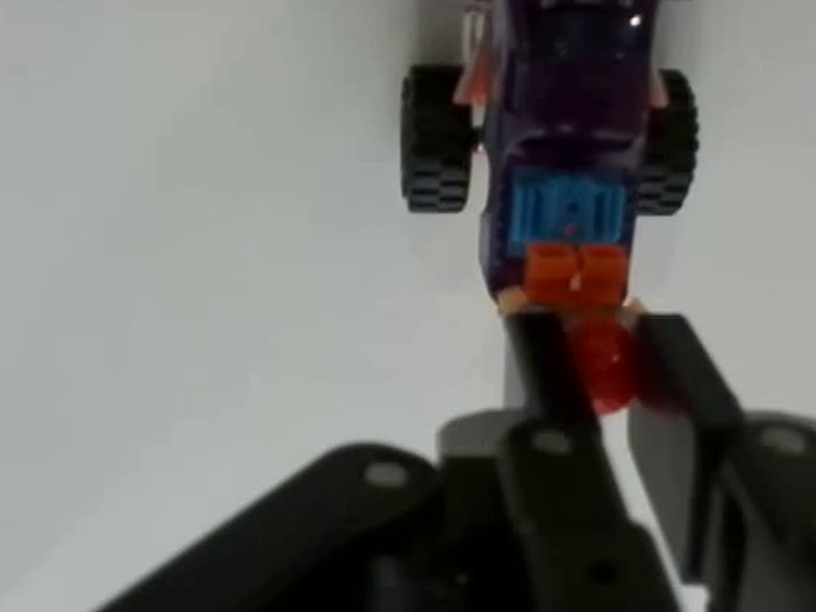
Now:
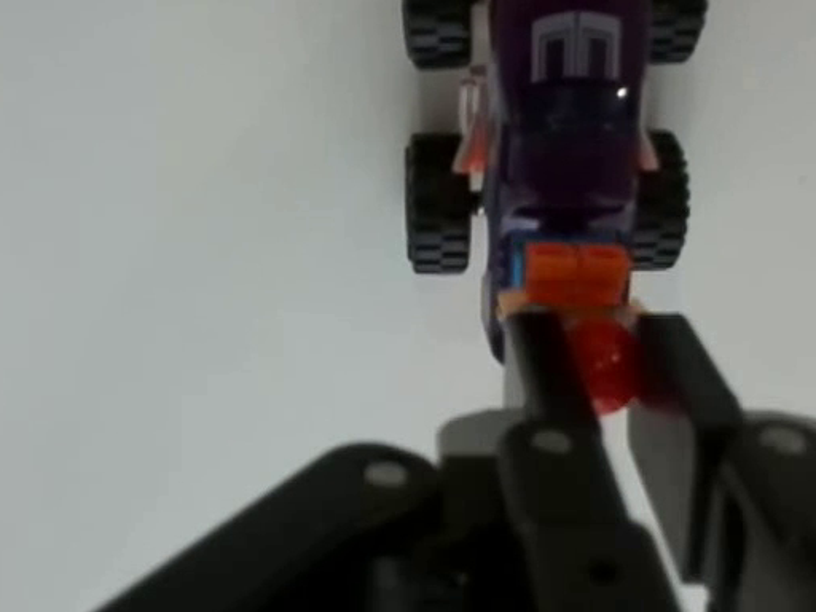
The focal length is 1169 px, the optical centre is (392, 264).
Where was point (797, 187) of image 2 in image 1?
[803, 142]
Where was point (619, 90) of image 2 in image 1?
[632, 18]
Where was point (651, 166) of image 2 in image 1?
[660, 103]
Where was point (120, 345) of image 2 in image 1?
[94, 289]
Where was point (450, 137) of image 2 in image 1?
[451, 69]
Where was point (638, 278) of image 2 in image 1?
[637, 233]
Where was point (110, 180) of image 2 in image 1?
[90, 113]
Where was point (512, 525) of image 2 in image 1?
on the gripper
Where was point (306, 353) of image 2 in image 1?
[290, 303]
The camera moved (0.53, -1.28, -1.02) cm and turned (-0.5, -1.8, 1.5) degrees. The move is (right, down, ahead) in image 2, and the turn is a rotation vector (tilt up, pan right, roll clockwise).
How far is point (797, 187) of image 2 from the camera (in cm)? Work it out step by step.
Same point in image 1: (803, 142)
Lens distortion: small
With the camera's turn undone = (803, 142) rotated by (0.5, 1.8, -1.5) degrees = (842, 119)
Parallax in y = 119 − 187 = -68 px
Pixels from centre = 119 − 264 = -145 px
Depth = (focal length × move down − pixels from centre × move ahead) ÷ parallax = (1169 × (-1.28) − (-145) × (-1.02)) ÷ (-68) = (-1496.32 − 147.9) ÷ (-68) = -1644.22 ÷ (-68) = 24.2 cm
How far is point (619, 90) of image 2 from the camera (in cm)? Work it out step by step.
Same point in image 1: (632, 18)
Lens distortion: small
With the camera's turn undone = (632, 18) rotated by (0.5, 1.8, -1.5) degrees = (664, -1)
Parallax in y = -1 − 90 = -91 px
Pixels from centre = -1 − 264 = -265 px
Depth = (focal length × move down − pixels from centre × move ahead) ÷ parallax = (1169 × (-1.28) − (-265) × (-1.02)) ÷ (-91) = (-1496.32 − 270.3) ÷ (-91) = -1766.62 ÷ (-91) = 19.4 cm
